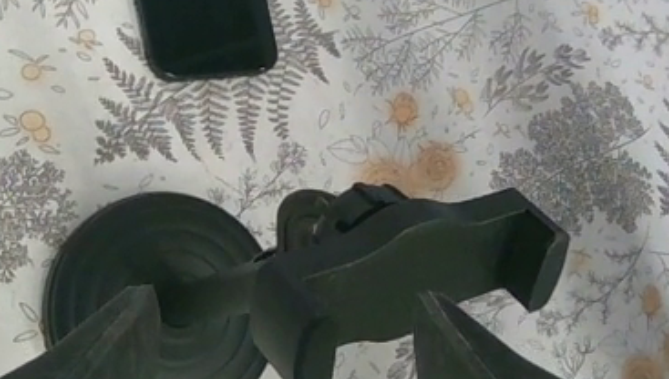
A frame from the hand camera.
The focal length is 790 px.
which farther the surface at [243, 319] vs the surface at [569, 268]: The surface at [569, 268].
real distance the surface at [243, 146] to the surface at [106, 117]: 7 centimetres.
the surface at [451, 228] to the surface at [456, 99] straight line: 32 centimetres.
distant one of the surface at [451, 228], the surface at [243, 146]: The surface at [243, 146].
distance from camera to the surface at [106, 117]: 38 centimetres.
